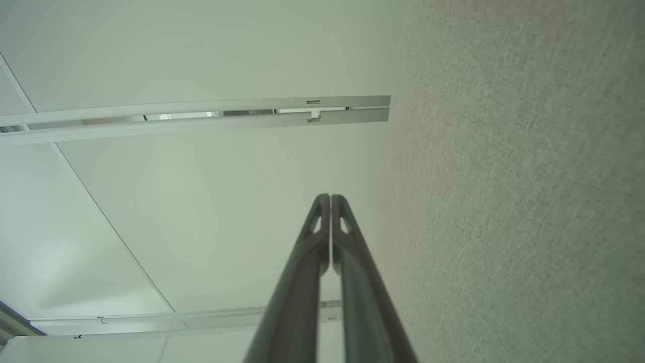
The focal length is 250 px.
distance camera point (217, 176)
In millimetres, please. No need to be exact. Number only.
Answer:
820
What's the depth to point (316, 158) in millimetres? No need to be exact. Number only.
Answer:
797
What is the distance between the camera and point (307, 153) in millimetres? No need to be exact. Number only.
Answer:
785
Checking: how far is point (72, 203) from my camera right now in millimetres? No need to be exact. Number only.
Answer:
845
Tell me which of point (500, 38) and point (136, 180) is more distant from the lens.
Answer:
point (136, 180)
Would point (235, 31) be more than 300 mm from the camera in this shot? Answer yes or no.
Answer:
yes
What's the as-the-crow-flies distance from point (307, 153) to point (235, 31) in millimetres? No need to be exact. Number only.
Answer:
373
